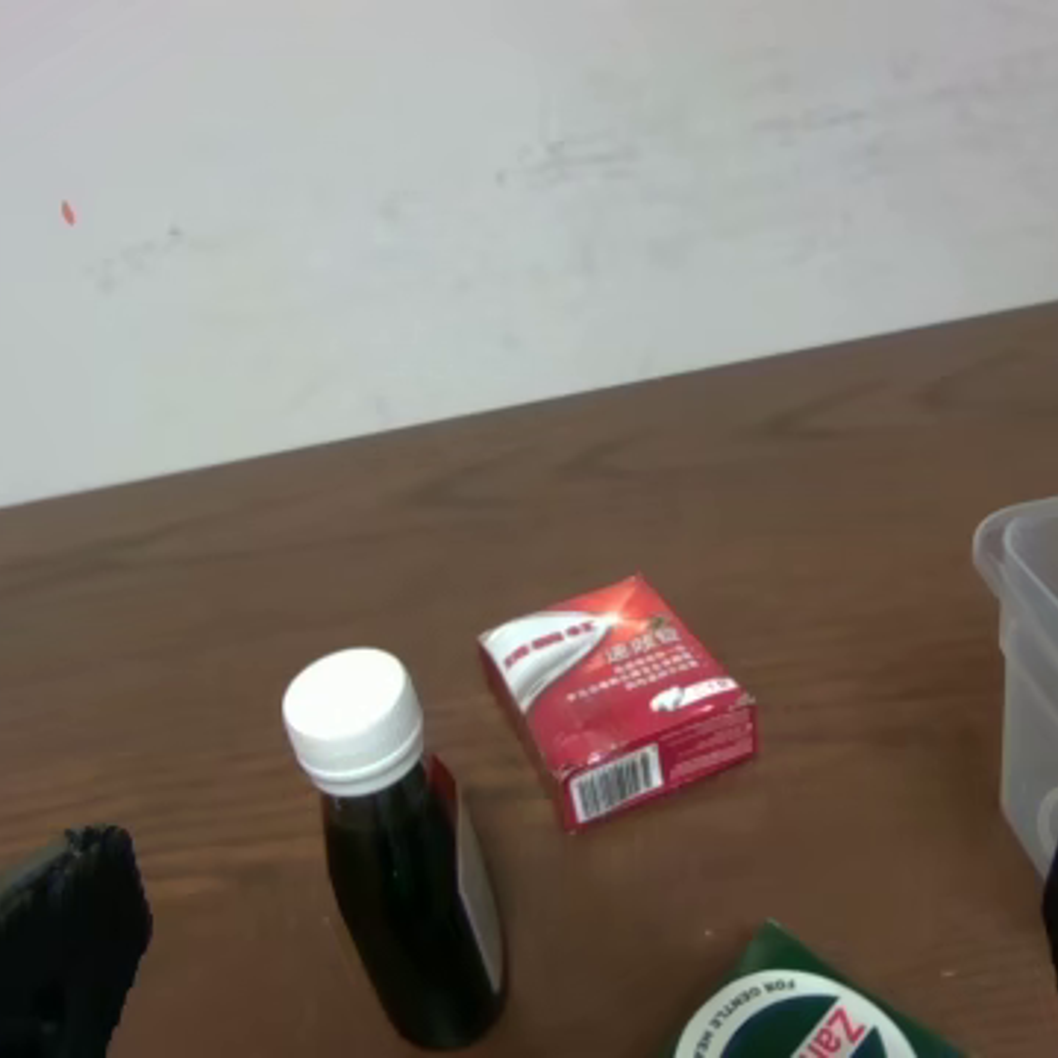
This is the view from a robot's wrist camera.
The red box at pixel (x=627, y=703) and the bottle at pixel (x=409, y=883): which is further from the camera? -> red box
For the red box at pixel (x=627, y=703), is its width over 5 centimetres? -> yes
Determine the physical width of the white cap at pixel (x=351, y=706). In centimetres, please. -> 2.9
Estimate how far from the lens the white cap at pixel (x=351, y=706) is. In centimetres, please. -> 22.0
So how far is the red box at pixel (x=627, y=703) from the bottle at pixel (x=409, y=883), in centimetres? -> 10.7
